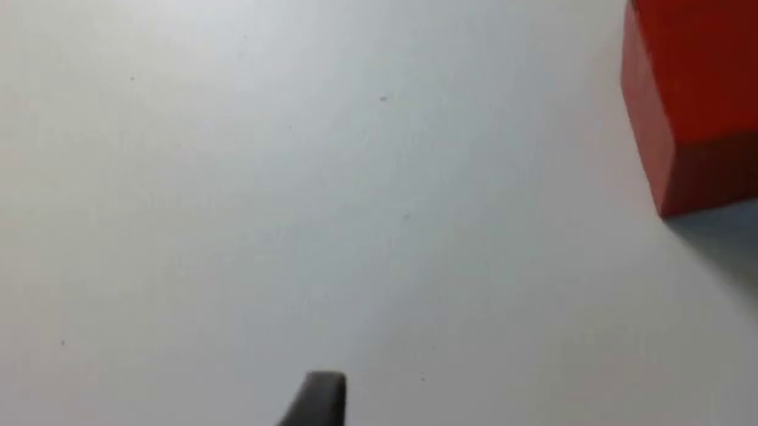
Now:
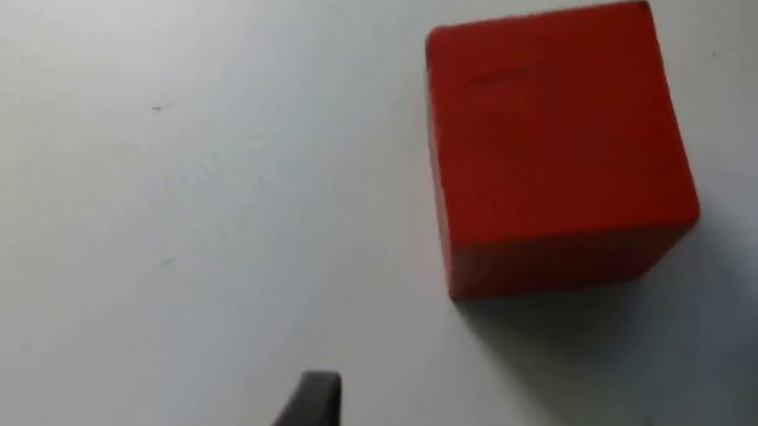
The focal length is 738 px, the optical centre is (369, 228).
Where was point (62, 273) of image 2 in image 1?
[324, 232]
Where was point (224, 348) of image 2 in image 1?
[464, 277]
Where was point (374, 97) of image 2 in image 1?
[565, 61]
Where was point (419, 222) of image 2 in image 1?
[621, 158]
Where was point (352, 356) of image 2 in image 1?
[577, 273]
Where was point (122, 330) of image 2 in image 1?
[378, 271]
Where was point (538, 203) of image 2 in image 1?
[749, 100]
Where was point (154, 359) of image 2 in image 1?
[408, 291]
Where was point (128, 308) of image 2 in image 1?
[380, 253]
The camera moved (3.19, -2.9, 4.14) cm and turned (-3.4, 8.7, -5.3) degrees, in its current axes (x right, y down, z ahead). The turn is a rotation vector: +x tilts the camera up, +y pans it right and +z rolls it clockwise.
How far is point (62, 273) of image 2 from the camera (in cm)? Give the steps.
Match in image 1: (324, 232)
Lens distortion: small
Corrected for the turn = (324, 232) rotated by (3.4, -8.7, 5.3) degrees = (211, 178)
Shift in x = 211 - 62 = 149 px
Pixels from centre = 211 - 369 = -158 px
Depth = (focal length * move right - pixels from centre * move ahead) / shift = (738 * 3.19 - (-158) * 4.14) / 149 = (2354.22 - (-654.12)) / 149 = 3008.34 / 149 = 20.2 cm
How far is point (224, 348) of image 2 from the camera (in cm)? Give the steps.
Match in image 1: (464, 277)
Lens distortion: small
Corrected for the turn = (464, 277) rotated by (3.4, -8.7, 5.3) degrees = (349, 236)
Shift in x = 349 - 224 = 125 px
Pixels from centre = 349 - 369 = -20 px
Depth = (focal length * move right - pixels from centre * move ahead) / shift = (738 * 3.19 - (-20) * 4.14) / 125 = (2354.22 - (-82.8)) / 125 = 2437.02 / 125 = 19.5 cm
